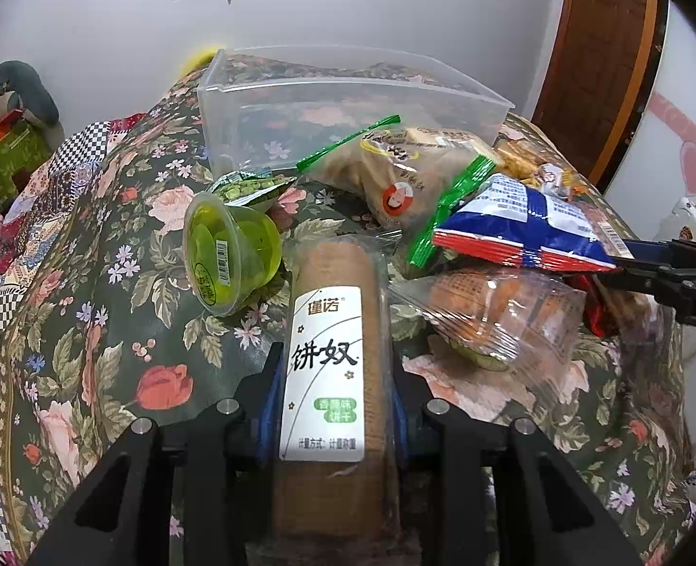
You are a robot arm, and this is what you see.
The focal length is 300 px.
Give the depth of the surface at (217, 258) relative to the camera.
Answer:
around 0.120m
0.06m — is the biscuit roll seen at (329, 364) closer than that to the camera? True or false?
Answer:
false
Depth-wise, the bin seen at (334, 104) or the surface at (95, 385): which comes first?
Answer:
the surface at (95, 385)
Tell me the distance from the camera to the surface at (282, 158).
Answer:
around 0.197m
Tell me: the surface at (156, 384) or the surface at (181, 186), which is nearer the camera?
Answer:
the surface at (156, 384)
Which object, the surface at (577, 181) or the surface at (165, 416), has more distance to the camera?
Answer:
the surface at (577, 181)
